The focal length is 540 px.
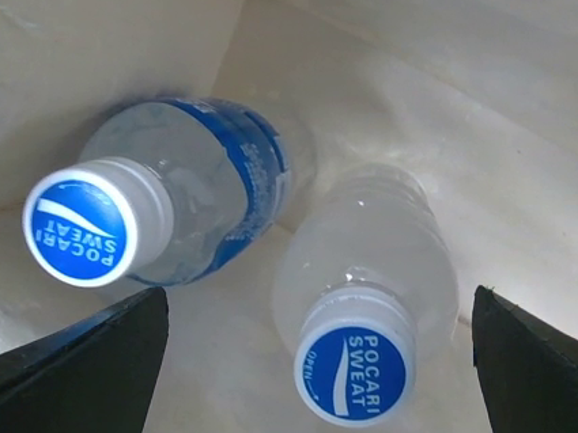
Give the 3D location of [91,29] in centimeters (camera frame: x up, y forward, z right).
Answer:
(4.7, 14.0, -4.9)

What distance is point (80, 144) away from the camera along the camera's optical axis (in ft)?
0.545

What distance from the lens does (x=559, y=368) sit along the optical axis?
84 mm

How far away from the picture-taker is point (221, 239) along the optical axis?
0.571ft

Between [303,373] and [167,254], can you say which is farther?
[167,254]

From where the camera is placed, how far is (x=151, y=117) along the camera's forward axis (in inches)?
6.55

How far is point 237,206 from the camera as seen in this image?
0.559 ft

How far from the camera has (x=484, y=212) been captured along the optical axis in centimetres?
31.1

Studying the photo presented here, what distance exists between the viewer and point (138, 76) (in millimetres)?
177

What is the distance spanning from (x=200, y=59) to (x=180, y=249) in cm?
11.7

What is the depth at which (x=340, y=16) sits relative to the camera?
0.924 feet

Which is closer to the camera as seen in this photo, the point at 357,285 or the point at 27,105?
the point at 27,105

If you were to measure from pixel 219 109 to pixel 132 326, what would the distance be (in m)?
0.089

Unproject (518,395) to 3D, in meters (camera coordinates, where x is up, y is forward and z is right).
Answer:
(-0.036, 0.103, 0.047)

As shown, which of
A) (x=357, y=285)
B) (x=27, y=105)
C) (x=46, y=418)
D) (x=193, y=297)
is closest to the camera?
(x=46, y=418)

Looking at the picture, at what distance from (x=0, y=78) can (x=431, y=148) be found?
0.245m

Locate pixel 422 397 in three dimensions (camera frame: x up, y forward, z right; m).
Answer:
(-0.083, 0.239, 0.061)

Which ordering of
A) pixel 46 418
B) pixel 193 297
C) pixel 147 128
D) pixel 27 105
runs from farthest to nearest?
1. pixel 193 297
2. pixel 147 128
3. pixel 27 105
4. pixel 46 418

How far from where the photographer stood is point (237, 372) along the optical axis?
19.2cm

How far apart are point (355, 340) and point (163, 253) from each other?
0.212 ft

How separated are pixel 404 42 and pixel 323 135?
0.073m

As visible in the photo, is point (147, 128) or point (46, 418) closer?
point (46, 418)

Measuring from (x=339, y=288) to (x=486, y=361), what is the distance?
0.042m
